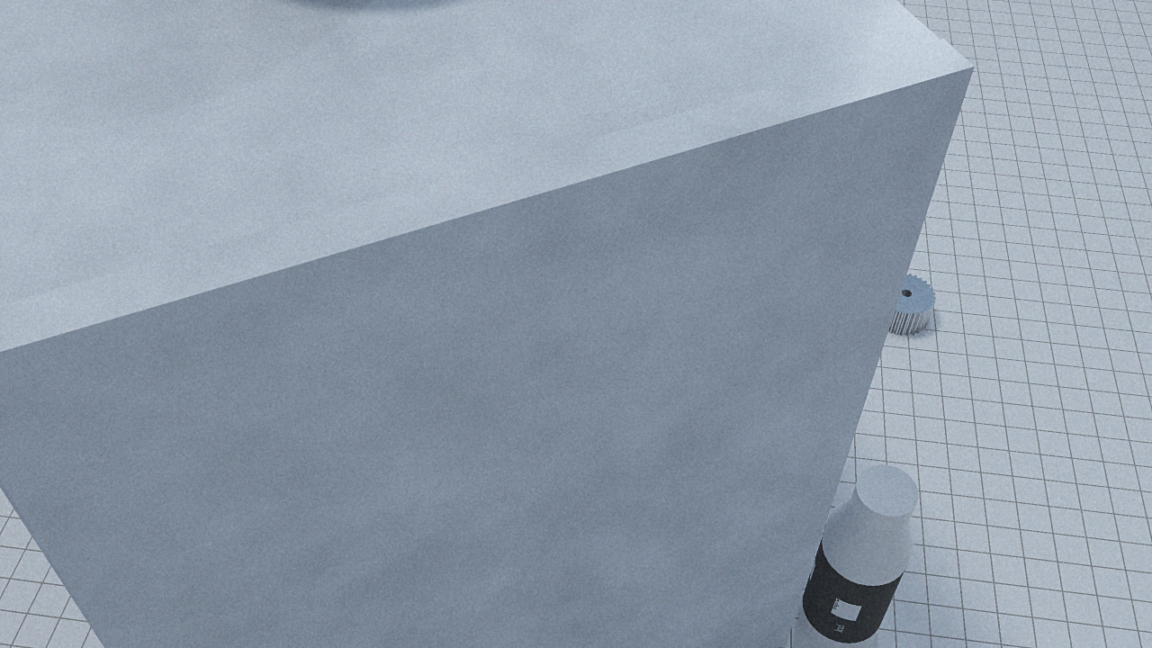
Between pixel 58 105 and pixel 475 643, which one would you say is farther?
pixel 475 643

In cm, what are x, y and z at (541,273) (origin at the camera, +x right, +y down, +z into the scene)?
(-1.0, -1.5, 33.7)

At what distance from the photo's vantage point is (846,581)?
1.933ft

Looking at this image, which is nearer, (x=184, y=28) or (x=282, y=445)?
(x=282, y=445)

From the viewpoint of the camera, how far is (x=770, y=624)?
0.616m

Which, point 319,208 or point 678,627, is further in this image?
point 678,627

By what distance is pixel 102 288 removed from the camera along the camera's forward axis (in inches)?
11.35

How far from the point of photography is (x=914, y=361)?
0.788m

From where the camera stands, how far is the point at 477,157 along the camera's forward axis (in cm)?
32.5

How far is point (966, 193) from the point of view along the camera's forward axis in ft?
2.961

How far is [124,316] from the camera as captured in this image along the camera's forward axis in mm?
283

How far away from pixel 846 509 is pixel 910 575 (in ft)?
0.427

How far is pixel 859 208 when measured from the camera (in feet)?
1.254

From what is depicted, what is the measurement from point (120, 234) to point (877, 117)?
0.222 metres

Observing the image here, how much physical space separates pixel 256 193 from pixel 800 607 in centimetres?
44.9

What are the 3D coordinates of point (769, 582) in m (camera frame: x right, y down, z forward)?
(0.097, 0.129, 0.575)

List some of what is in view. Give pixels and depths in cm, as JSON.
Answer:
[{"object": "bottle", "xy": [860, 560], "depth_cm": 57.4}]
